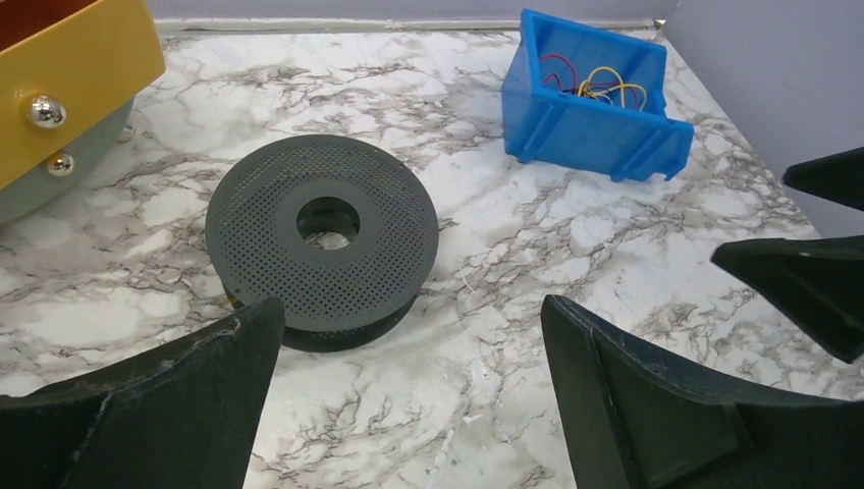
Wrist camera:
Question: Fingertips to the blue bin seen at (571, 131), what's the distance? Roughly is fine.
Answer: ~0.44m

Question: From the fingertips, how far forward (along the gripper axis) is the yellow drawer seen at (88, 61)? Roughly is fine.
Answer: ~0.23m

Question: what's the forward distance to the dark grey perforated spool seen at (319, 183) from the fingertips along the gripper's axis
Roughly is fine.
Answer: ~0.23m

Question: Is the yellow drawer left or right of the robot hand?
Answer: left

Question: Relative to the hand, does the dark grey perforated spool fall on the left or right?
Answer: left

